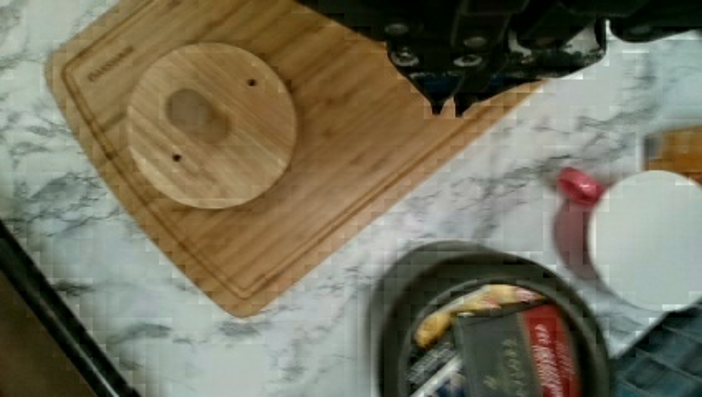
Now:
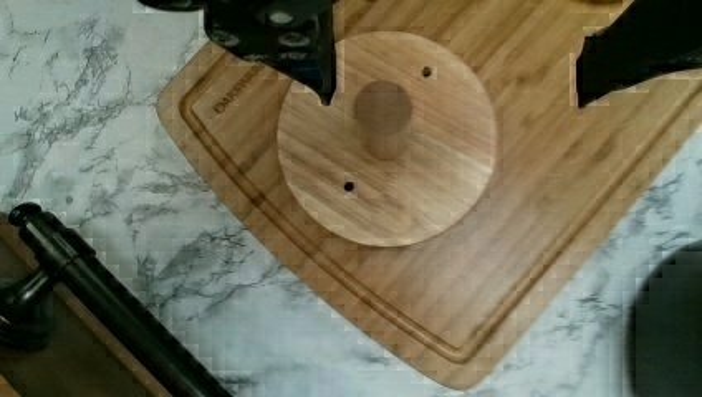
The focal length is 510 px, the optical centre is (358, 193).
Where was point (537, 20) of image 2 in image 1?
[352, 56]
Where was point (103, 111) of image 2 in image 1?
[3, 61]
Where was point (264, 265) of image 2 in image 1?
[113, 205]
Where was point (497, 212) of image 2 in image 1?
[292, 196]
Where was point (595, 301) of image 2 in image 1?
[355, 272]
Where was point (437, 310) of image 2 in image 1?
[234, 259]
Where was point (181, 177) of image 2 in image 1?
[59, 126]
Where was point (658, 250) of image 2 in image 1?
[408, 243]
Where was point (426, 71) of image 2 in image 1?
[251, 82]
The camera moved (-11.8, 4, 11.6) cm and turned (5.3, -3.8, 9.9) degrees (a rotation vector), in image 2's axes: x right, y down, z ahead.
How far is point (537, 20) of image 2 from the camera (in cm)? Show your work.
Match in image 1: (352, 56)
Lens distortion: small
Without the rotation = (352, 56) rotated by (-5.3, 3.8, -9.9) degrees = (366, 105)
Parallax in x = 366 − 537 = -171 px
Pixels from centre = 366 − 358 = 8 px
Depth = (focal length × move right − pixels from centre × move ahead) / parallax = (510 × (-11.8) − 8 × 11.6) / (-171) = (-6018 − 92.8) / (-171) = -6110.8 / (-171) = 35.7 cm
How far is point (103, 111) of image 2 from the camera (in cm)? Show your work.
Match in image 1: (3, 61)
Lens distortion: small
Without the rotation = (3, 61) rotated by (-5.3, 3.8, -9.9) degrees = (43, 171)
Parallax in x = 43 − 103 = -60 px
Pixels from centre = 43 − 358 = -315 px
Depth = (focal length × move right − pixels from centre × move ahead) / parallax = (510 × (-11.8) − (-315) × 11.6) / (-60) = (-6018 − (-3654)) / (-60) = -2364 / (-60) = 39.4 cm
